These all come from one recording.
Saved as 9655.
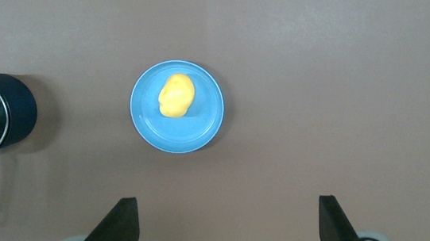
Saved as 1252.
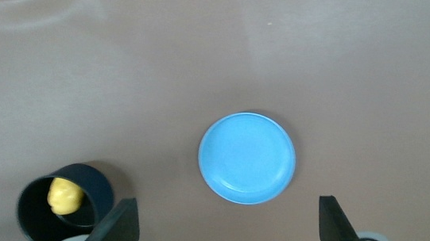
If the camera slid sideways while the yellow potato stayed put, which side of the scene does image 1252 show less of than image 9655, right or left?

left

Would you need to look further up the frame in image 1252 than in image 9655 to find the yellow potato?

no

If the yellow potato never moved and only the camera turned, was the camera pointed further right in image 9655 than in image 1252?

no

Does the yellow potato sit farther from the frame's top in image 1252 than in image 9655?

yes

